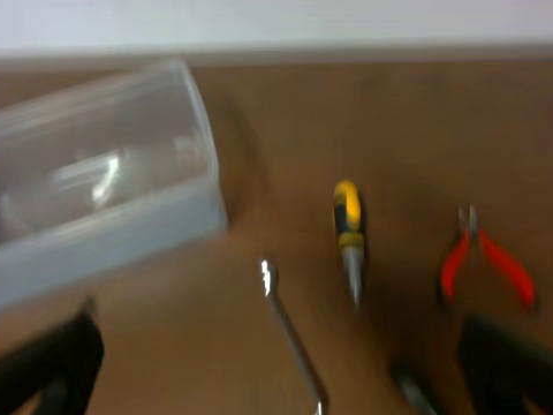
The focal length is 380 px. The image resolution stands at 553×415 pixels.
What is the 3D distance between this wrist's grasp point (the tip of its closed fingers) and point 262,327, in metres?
0.25

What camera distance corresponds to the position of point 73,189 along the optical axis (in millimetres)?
466

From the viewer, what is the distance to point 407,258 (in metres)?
0.36

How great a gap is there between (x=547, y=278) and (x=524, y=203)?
0.08m

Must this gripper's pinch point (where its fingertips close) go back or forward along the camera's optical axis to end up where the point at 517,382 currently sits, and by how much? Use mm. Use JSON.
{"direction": "back", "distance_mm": 23}

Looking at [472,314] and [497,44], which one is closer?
[472,314]

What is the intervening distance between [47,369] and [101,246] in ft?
0.94

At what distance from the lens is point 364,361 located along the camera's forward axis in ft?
1.02

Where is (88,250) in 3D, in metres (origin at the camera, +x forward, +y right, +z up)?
(0.335, -0.170, -0.039)

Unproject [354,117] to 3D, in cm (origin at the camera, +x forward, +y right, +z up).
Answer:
(48.2, 10.0, 11.7)

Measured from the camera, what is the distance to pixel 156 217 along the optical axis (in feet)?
1.07

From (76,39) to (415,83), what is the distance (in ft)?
1.78

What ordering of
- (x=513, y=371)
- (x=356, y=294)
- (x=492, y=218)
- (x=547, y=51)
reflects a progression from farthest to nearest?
(x=547, y=51), (x=492, y=218), (x=356, y=294), (x=513, y=371)

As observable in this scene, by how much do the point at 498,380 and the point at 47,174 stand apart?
523mm

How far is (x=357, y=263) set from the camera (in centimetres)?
35.1

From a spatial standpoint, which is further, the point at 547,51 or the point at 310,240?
the point at 547,51

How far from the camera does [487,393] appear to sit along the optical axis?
0.08 metres

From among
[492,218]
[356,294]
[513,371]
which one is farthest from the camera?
[492,218]

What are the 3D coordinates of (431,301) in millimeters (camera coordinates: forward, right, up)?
(333, 139, -84)

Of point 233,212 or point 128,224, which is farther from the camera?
point 233,212

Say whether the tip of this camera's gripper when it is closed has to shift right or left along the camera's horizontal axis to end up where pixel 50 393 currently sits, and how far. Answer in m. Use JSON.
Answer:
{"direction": "left", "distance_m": 0.049}

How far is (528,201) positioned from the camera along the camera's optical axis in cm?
38.1

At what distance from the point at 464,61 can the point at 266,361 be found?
477mm

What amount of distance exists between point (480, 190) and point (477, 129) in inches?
3.69

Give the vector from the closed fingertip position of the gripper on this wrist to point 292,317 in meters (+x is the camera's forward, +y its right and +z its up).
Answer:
(0.245, 0.014, -0.066)

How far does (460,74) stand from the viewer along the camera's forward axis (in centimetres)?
50.7

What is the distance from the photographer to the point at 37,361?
0.07 m
